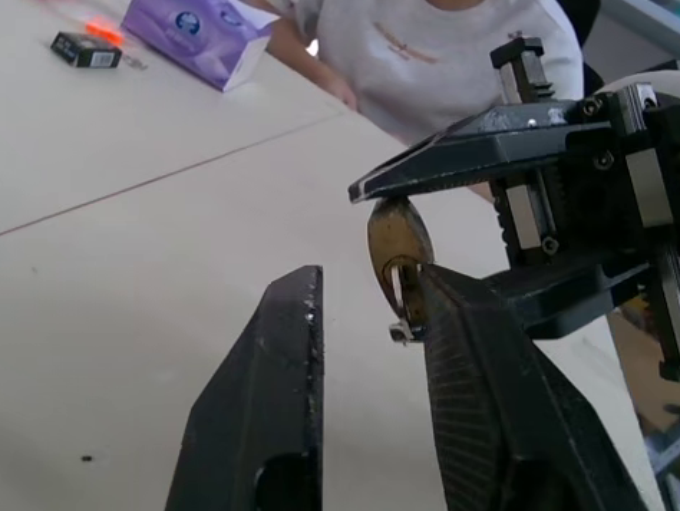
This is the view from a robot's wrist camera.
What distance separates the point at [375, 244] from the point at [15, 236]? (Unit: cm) I'd say 20.7 centimeters.
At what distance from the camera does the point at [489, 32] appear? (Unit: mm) Its depth is about 850 millimeters.
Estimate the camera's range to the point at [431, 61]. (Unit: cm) Close to 87.1 centimeters.
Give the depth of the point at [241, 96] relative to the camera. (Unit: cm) It's roughly 56.3 centimeters from the lens.
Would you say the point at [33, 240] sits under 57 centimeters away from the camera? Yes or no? yes
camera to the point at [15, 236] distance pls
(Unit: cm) I'd say 24.8 centimeters.
